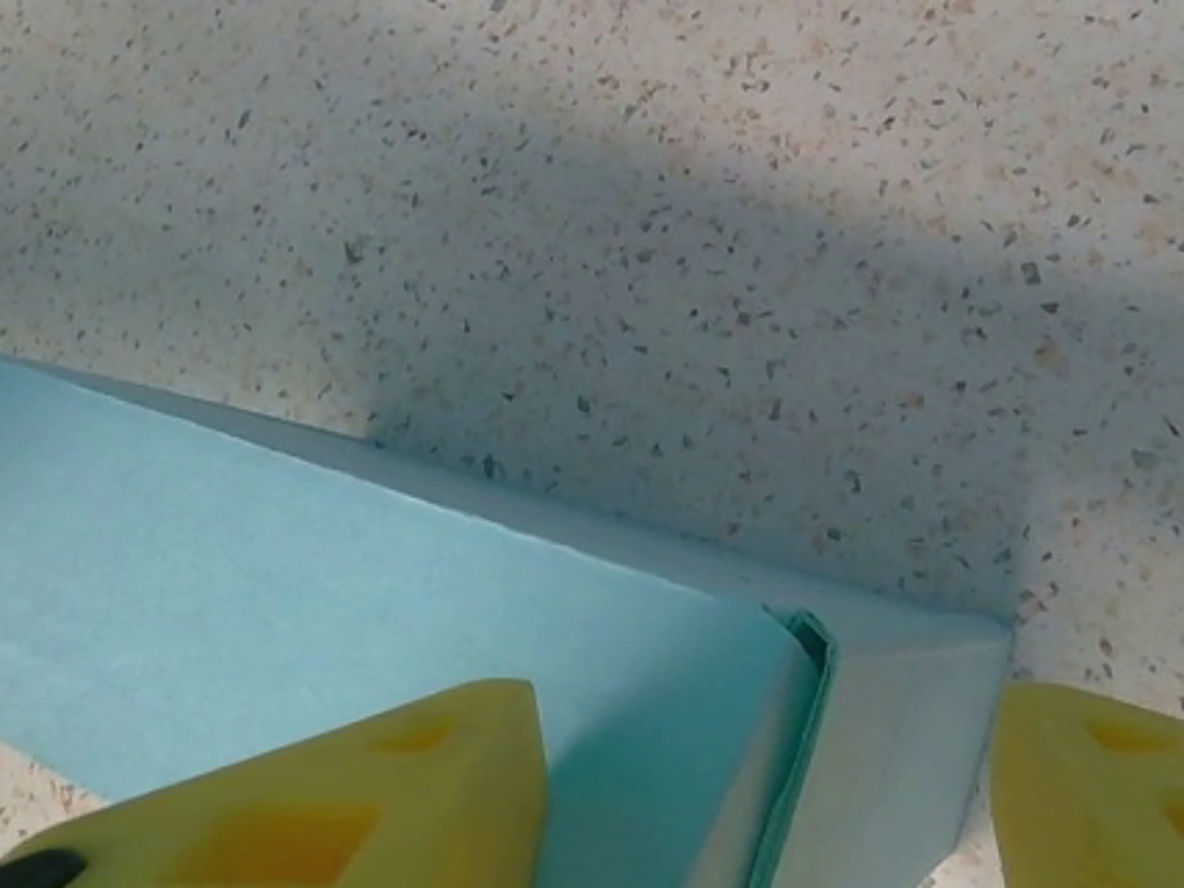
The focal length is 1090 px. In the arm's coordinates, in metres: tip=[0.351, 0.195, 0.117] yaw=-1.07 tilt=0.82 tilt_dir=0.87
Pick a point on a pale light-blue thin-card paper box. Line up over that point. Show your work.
Pale light-blue thin-card paper box: pixel (153, 587)
Going straight down, the gripper lands at: (767, 737)
Error right in the image ~ -0.074 m
Error up in the image ~ 0.014 m
Image right, in the arm's axes = (cos(yaw), sin(yaw)) = (cos(-1.07), sin(-1.07)) = (0.480, -0.877)
Image up, in the arm's axes = (-sin(yaw), cos(yaw)) = (0.877, 0.480)
Move = error right * image right + error up * image up = -0.074 * (0.480, -0.877) + 0.014 * (0.877, 0.480) = (-0.023, 0.072) m
Target = tip + move = (0.351, 0.195) + (-0.023, 0.072) = (0.328, 0.267) m
Distance to move = sqrt((-0.023)**2 + 0.072**2) = 0.076 m
Lined up before moving (within 0.02 m)? 0.076 >= 0.02, so no
